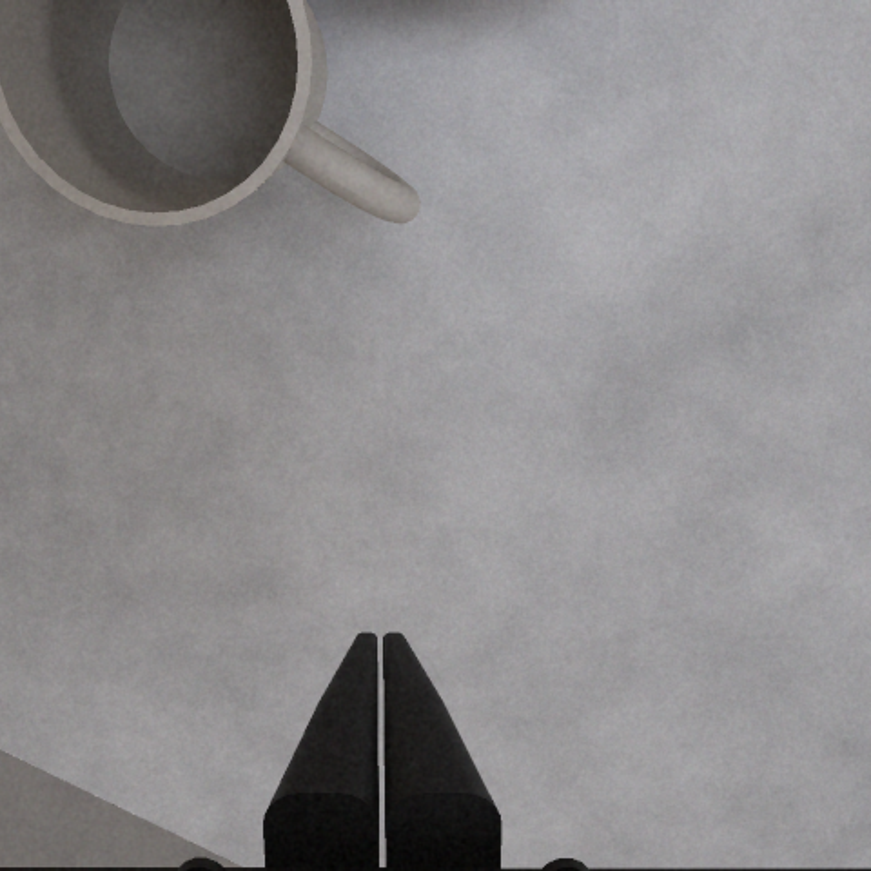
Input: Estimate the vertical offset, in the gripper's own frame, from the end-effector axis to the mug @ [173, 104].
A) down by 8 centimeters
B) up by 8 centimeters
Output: B) up by 8 centimeters
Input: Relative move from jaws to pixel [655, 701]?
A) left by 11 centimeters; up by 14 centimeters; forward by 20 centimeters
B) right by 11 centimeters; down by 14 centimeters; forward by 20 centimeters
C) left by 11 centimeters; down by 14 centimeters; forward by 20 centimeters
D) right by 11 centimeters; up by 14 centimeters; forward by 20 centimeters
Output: B) right by 11 centimeters; down by 14 centimeters; forward by 20 centimeters
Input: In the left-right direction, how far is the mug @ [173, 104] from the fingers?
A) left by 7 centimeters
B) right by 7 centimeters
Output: A) left by 7 centimeters
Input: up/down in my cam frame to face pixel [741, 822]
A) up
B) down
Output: B) down
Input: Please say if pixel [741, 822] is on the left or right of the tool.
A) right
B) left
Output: A) right
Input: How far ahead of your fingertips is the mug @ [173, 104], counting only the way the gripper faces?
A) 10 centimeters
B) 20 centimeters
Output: B) 20 centimeters
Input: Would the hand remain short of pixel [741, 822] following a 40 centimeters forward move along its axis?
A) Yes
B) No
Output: B) No
